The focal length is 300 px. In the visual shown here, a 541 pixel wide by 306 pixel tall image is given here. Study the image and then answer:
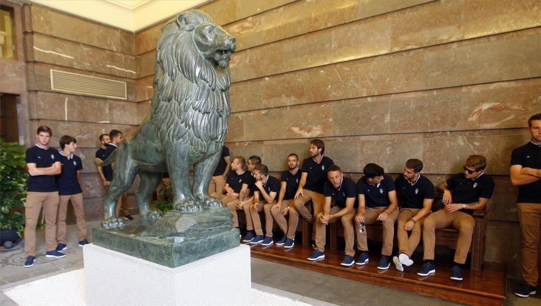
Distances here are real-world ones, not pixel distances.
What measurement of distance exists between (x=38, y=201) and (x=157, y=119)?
3122 mm

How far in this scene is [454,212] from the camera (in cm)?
334

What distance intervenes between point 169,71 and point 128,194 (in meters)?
5.78

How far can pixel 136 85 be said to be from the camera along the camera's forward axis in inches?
287

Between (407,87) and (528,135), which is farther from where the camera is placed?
(407,87)

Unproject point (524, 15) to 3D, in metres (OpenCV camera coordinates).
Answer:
(2.83, -1.53, 3.36)

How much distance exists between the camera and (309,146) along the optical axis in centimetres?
489

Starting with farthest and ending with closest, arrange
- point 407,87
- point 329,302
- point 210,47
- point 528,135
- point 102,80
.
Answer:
point 102,80, point 407,87, point 528,135, point 329,302, point 210,47

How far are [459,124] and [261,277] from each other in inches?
119

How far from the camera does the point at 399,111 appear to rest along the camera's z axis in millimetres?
4086

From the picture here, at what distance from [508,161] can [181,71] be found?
372 cm

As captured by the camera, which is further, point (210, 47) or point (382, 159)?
point (382, 159)

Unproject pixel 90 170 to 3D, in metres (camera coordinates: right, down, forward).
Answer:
(-3.80, 0.37, 6.37)

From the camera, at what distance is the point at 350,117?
4.48 metres

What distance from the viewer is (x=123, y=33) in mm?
7023

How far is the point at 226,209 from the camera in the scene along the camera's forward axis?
198cm

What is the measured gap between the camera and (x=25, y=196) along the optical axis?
4.47 metres

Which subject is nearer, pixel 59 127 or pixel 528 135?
pixel 528 135

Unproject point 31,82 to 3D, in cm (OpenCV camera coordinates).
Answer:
(-445, -132, 563)

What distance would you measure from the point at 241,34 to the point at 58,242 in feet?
14.6

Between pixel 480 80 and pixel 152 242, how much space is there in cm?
394

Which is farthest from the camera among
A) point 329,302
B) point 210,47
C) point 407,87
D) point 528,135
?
point 407,87

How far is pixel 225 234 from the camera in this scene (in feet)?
6.25
